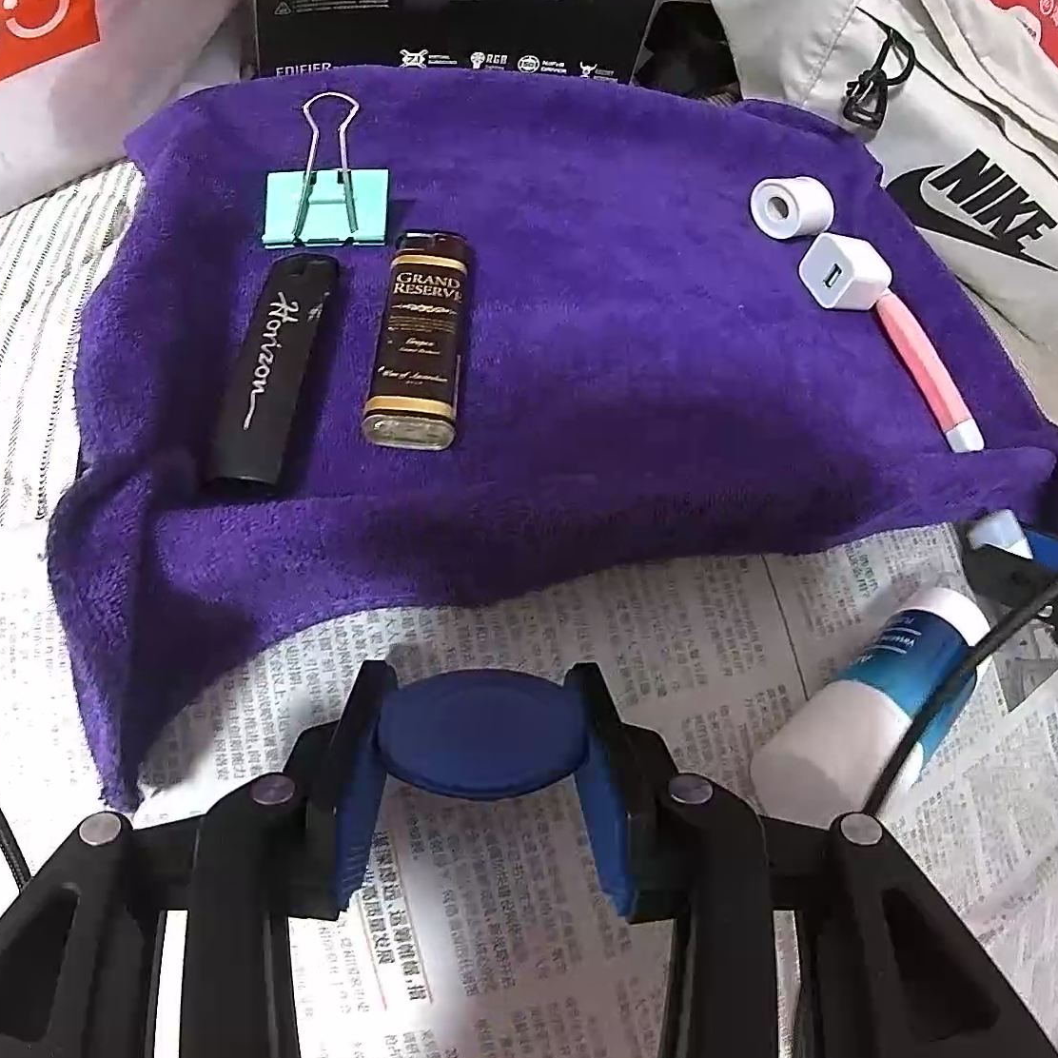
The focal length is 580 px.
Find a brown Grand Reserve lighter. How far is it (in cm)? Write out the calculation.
Location: (418, 342)
Edges: (377, 335), (465, 345)
Size in pixels = sqrt((465 - 377)^2 + (345 - 335)^2) = 89 px
Physical size ≈ 2.4 cm
Distance = focal length * physical size / size in pixels = 580 * 2.4 / 89 = 15.6 cm
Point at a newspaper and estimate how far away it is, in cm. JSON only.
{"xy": [537, 917], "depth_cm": 10.7}
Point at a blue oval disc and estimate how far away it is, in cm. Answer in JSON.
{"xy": [484, 741], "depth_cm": 9.6}
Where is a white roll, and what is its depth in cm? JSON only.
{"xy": [791, 205], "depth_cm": 20.0}
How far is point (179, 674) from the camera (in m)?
0.107
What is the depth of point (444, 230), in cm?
18.5
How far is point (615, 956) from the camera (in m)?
0.104
